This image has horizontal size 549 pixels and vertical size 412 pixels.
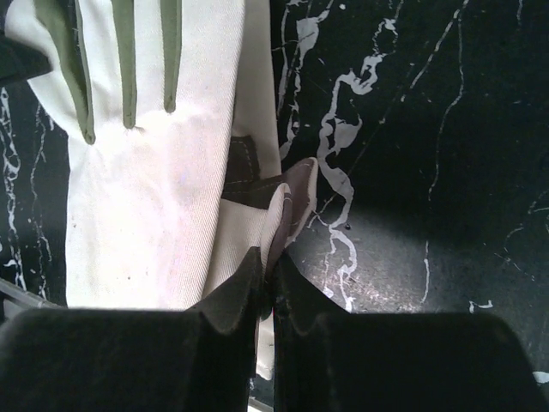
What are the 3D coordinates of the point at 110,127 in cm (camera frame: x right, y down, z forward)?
(-9.2, -4.6, 18.6)

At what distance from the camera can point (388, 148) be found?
0.184 meters

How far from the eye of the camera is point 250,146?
0.657 feet

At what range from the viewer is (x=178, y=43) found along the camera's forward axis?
15.2 centimetres

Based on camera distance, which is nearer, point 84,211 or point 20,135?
point 84,211

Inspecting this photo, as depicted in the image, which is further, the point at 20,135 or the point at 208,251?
the point at 20,135

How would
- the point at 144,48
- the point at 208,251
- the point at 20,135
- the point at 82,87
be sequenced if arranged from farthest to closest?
1. the point at 20,135
2. the point at 82,87
3. the point at 144,48
4. the point at 208,251

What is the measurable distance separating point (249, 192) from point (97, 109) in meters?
0.098

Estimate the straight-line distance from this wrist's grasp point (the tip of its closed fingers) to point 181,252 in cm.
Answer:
4.0

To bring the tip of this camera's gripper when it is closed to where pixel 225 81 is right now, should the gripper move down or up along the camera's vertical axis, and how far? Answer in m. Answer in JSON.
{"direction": "up", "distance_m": 0.074}

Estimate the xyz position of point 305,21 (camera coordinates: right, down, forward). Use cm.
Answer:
(1.8, -10.8, 19.2)

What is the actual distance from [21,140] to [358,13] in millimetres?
323

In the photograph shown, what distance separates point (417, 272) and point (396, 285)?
1.4 cm

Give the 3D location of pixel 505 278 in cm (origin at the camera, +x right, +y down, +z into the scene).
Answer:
(11.8, 3.5, 17.1)

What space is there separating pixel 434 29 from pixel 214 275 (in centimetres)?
16.1

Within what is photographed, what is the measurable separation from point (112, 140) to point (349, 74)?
0.137 m

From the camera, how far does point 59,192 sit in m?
0.307

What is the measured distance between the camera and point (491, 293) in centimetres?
17.5

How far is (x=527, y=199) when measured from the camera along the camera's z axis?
162mm

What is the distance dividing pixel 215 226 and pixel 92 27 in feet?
0.432

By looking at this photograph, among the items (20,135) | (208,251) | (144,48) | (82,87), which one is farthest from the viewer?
(20,135)

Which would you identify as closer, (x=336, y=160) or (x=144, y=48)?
(x=144, y=48)

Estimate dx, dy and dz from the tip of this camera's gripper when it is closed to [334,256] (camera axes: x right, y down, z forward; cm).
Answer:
(3.9, 0.9, 5.8)

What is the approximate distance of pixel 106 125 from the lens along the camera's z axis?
7.35 inches

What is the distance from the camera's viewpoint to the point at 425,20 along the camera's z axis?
16.7cm

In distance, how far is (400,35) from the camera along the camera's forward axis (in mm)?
173

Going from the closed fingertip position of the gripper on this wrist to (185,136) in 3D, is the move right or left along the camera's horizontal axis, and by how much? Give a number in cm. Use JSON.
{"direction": "left", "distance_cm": 3.8}
